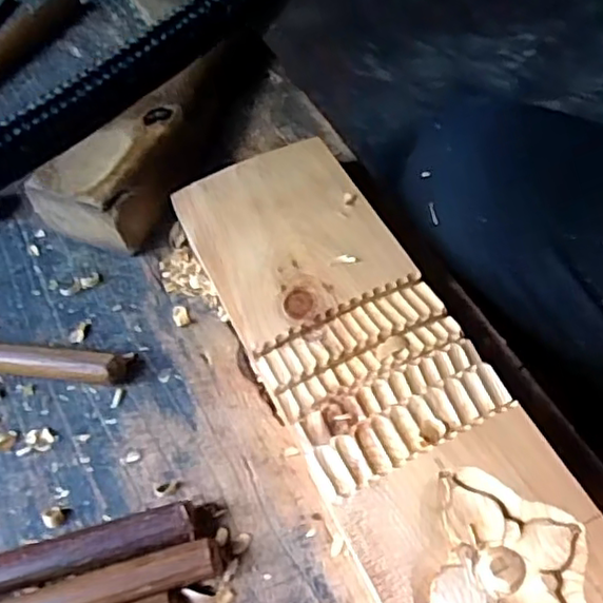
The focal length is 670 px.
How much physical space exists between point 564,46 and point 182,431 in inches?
47.18

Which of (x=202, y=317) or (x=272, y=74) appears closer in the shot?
(x=202, y=317)

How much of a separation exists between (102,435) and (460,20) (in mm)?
1252

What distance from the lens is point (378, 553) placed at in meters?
0.28

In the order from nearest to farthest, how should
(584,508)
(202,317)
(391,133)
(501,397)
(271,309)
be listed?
(584,508), (501,397), (271,309), (202,317), (391,133)

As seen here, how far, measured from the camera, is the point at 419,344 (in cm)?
33.0

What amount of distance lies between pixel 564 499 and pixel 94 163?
0.31 m

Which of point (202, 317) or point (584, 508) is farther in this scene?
point (202, 317)

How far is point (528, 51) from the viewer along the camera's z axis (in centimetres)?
124.5

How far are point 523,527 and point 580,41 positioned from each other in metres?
1.22

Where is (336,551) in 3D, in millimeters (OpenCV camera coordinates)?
(17, 115, 304)

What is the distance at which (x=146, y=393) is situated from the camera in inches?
14.18

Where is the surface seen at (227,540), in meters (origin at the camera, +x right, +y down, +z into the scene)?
(-0.034, 0.112, 0.312)

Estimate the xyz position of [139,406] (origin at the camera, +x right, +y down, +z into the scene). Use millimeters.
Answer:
(-85, 56, 356)

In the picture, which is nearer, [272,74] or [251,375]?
[251,375]

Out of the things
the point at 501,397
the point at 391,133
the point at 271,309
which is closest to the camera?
the point at 501,397

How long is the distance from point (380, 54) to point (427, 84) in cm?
12.1

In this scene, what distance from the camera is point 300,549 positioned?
12.06 inches

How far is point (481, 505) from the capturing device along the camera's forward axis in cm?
28.2

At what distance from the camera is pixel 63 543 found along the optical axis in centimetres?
30.7

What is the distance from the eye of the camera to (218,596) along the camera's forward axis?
297mm

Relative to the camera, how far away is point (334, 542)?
12.05 inches

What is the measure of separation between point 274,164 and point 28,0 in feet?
1.08
